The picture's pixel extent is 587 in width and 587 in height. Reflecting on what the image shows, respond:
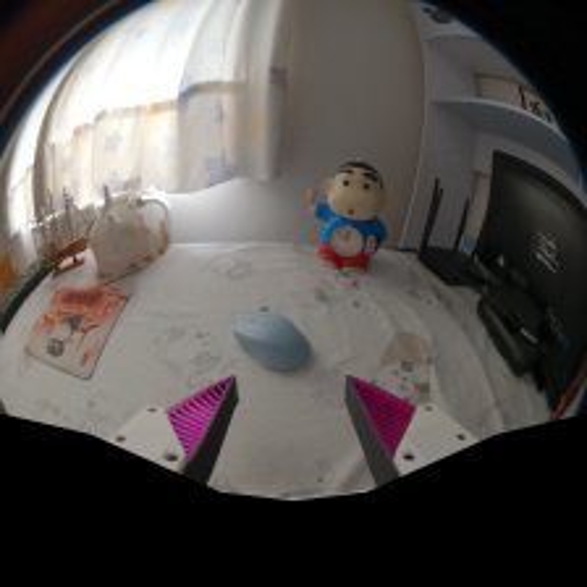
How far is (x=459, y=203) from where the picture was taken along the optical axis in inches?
25.42

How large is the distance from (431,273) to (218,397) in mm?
550

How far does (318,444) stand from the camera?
189 mm

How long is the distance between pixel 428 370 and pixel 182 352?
33.2cm

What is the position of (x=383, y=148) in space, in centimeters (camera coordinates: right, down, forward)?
(28.5, -45.8, 57.8)

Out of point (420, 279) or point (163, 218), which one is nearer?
point (420, 279)

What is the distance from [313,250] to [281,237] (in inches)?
10.96

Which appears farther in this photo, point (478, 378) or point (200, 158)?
point (200, 158)

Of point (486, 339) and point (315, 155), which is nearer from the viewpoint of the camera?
point (486, 339)

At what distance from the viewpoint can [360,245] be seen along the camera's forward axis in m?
0.42

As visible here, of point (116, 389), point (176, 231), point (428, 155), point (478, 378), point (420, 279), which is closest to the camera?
point (116, 389)

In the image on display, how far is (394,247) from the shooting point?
0.78m

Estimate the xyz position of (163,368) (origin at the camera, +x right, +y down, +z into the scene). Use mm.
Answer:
(-159, 92, 237)

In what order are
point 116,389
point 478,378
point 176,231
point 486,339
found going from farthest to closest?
point 176,231
point 486,339
point 478,378
point 116,389

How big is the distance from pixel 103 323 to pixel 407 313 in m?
0.51

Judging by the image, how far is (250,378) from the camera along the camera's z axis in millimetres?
246

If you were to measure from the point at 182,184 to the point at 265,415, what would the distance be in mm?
589

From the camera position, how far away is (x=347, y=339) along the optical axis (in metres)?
0.31

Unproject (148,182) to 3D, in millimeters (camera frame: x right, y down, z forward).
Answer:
(-450, -341, 538)

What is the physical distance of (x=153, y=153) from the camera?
1.547 ft

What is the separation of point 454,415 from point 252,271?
1.352ft

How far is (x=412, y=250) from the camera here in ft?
1.78

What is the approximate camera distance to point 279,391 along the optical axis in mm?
237
